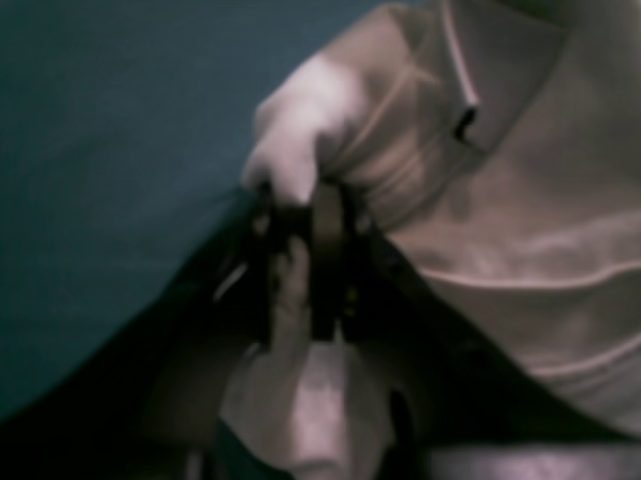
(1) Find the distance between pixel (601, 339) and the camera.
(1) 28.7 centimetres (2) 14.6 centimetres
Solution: (2) 14.6 centimetres
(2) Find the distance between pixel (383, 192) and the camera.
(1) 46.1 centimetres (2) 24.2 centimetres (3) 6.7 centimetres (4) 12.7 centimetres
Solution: (4) 12.7 centimetres
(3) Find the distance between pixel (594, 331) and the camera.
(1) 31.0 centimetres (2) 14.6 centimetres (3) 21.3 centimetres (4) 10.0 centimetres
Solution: (2) 14.6 centimetres
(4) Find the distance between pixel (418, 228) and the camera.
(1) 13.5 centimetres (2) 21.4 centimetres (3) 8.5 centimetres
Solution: (1) 13.5 centimetres
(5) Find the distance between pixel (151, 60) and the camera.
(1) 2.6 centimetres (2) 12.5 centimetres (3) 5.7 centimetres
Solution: (2) 12.5 centimetres
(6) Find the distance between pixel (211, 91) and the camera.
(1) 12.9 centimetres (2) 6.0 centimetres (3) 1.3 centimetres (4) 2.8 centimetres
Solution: (1) 12.9 centimetres
